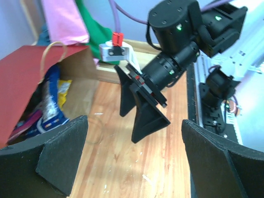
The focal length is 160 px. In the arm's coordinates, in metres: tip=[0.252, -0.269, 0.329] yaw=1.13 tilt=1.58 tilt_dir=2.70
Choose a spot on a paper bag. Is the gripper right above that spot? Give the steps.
Paper bag: at (24, 78)
Where the gripper would land: (130, 192)
Offset right in the picture ≈ -0.245 m
Offset up in the picture ≈ 0.181 m
Picture right, in the arm's axes = (cos(yaw), sin(yaw)) = (cos(1.13), sin(1.13)) = (0.427, 0.904)
Picture up, in the arm's axes = (-sin(yaw), cos(yaw)) = (-0.904, 0.427)
Move = offset right × picture right + offset up × picture up = -0.245 × (0.427, 0.904) + 0.181 × (-0.904, 0.427) = (-0.268, -0.144) m
Target = tip + move = (0.252, -0.269) + (-0.268, -0.144) = (-0.016, -0.413) m
Length of the move = √((-0.268)² + (-0.144)²) = 0.304 m
Lined up (within 0.02 m)? 0.304 ≥ 0.02, so no
